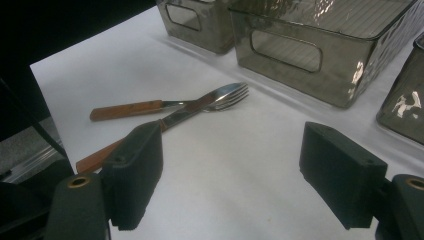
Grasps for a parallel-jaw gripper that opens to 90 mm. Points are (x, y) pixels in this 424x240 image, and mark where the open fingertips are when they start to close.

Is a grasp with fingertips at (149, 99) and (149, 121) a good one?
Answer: Yes

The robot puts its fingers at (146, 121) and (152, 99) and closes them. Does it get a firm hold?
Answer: Yes

